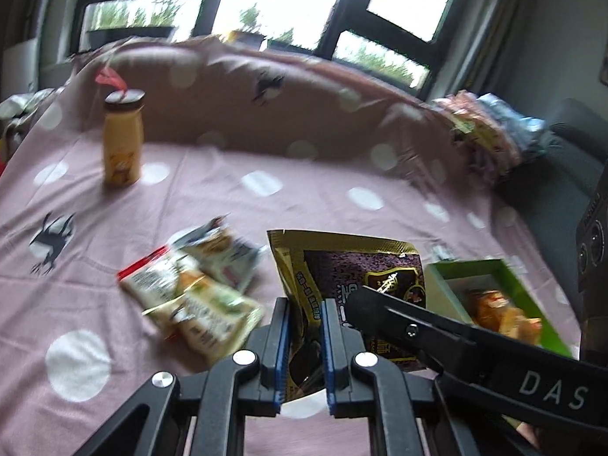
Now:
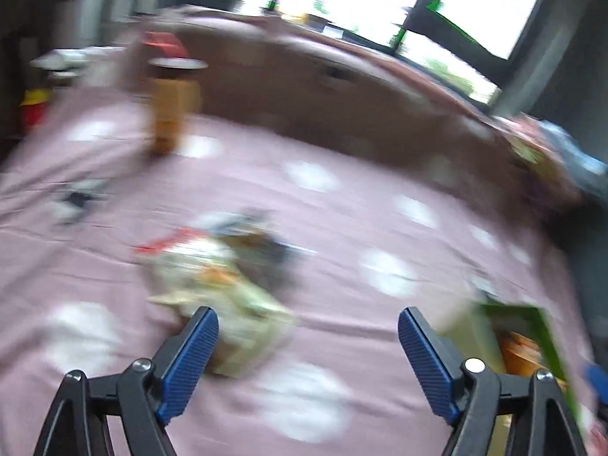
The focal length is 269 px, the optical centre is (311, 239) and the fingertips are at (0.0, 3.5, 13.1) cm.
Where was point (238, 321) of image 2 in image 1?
[221, 319]
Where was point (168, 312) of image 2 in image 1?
[157, 324]
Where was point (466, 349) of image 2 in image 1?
[442, 309]
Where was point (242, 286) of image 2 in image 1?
[217, 287]
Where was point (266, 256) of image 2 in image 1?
[233, 258]
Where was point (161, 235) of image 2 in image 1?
[132, 258]
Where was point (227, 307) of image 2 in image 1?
[210, 308]
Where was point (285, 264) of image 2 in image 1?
[250, 263]
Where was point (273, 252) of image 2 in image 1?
[239, 254]
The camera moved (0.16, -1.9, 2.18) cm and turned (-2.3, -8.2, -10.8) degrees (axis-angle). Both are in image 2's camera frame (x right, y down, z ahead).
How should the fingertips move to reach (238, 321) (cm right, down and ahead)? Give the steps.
Same point in image 1: (221, 319)
Lens distortion: small
Without the rotation = (221, 319) rotated by (2.3, 8.2, 10.8) degrees = (251, 291)
Shift in y = 291 - 321 = -30 px
Pixels from centre = 291 - 239 = 52 px
Depth = (focal length * move down - pixels from centre * move ahead) / shift = (269 * (-1.9) - 52 * 2.18) / (-30) = (-511.1 - 113.36) / (-30) = -624.46 / (-30) = 20.8 cm
Right of the camera: about -6.0 cm
Down from the camera: about 6.7 cm
From the fingertips = (right, down, depth) - fingertips = (-6.0, 6.7, 20.8) - (0.0, 3.5, 13.1) = (-6.0, 3.2, 7.7) cm
Between the fingers? no
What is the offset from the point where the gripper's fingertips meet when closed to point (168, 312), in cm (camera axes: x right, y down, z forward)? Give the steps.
Same point in image 1: (157, 324)
Lens distortion: large, but it has little effect on this depth
Without the rotation = (157, 324) rotated by (2.3, 8.2, 10.8) degrees = (195, 282)
Shift in y = 282 - 312 = -30 px
Pixels from centre = 282 - 239 = 43 px
Depth = (focal length * move down - pixels from centre * move ahead) / shift = (269 * (-1.9) - 43 * 2.18) / (-30) = (-511.1 - 93.74) / (-30) = -604.84 / (-30) = 20.2 cm
Right of the camera: about -12.3 cm
Down from the camera: about 6.3 cm
From the fingertips = (right, down, depth) - fingertips = (-12.3, 6.3, 20.2) - (0.0, 3.5, 13.1) = (-12.3, 2.8, 7.1) cm
Between the fingers? no
